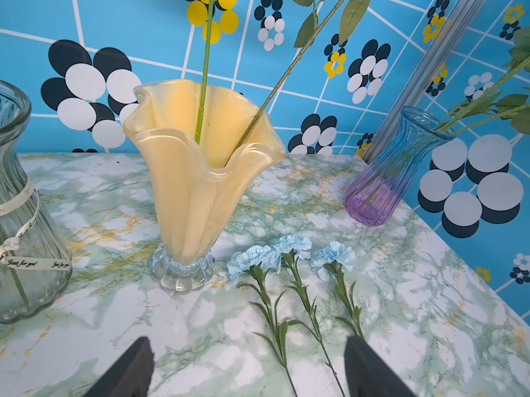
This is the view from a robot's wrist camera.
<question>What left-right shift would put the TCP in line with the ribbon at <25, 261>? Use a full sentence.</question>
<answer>Seen from the wrist camera, the ribbon at <25, 261> is offset from the fingertips by 7.9 inches to the left.</answer>
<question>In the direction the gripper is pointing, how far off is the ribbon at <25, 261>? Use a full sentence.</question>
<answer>The approach-axis offset between the TCP and the ribbon at <25, 261> is 5.2 inches.</answer>
